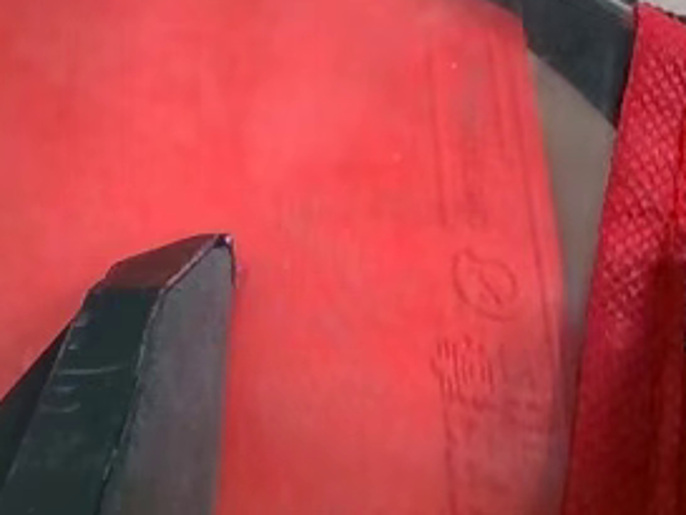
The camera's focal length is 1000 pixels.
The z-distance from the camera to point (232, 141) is 118 millimetres.
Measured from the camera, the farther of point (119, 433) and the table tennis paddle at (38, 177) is the table tennis paddle at (38, 177).
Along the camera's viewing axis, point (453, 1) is 126 millimetres out.
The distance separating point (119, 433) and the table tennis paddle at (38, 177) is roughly 53 millimetres.
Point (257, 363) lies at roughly 107 millimetres from the camera.
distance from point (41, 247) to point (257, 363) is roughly 27 millimetres
